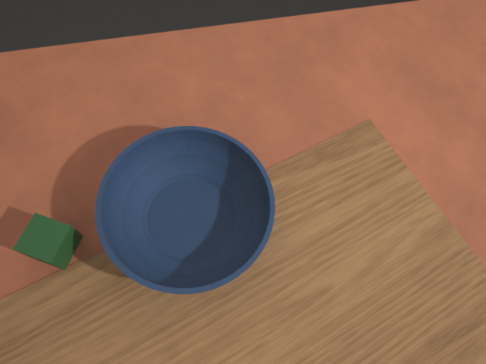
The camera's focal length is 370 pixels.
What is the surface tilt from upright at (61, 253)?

1 degree

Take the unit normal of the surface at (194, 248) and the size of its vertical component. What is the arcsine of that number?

90 degrees

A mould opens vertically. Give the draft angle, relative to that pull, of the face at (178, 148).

36 degrees

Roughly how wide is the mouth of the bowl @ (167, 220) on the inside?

11.6 cm

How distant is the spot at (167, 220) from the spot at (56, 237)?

7.7 cm

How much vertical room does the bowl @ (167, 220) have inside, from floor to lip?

3.4 cm

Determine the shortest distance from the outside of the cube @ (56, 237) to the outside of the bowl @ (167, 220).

2.1 cm

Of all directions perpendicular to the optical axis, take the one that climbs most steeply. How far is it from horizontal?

24 degrees

